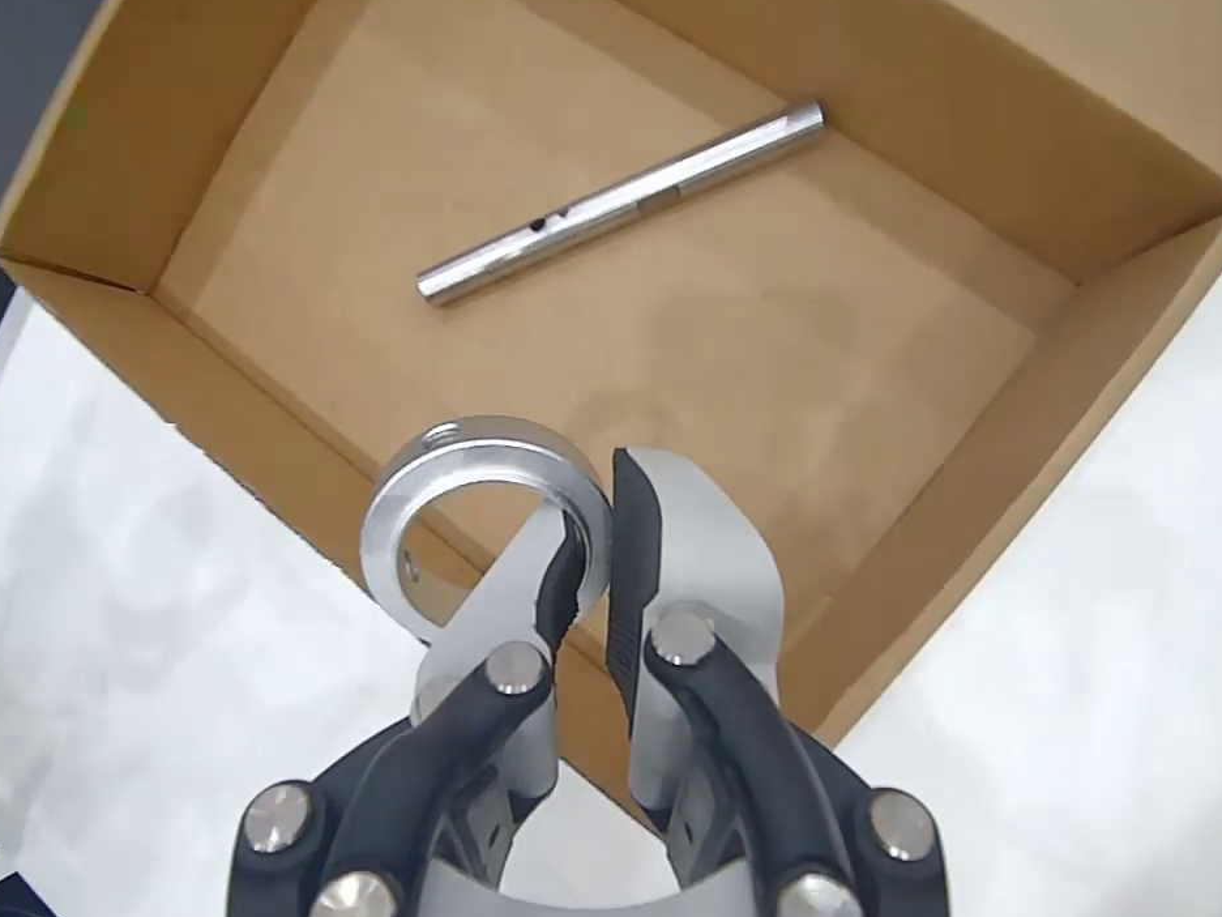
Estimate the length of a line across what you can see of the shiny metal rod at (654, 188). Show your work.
Physical size: about 15.6 cm
Edges: (420, 291), (822, 115)
Size in the image = sqrt((822 - 420)^2 + (291 - 115)^2) = 439 px
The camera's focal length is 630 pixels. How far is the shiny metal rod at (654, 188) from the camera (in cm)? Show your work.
Depth = focal length * physical size / size in the image = 630 * 15.6 / 439 = 22.4 cm
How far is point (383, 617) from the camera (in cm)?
25.9
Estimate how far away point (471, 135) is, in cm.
24.6
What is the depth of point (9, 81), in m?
0.50
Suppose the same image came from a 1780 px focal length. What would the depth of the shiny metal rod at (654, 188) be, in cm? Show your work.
Depth = focal length * physical size / size in the image = 1780 * 15.6 / 439 = 63.3 cm
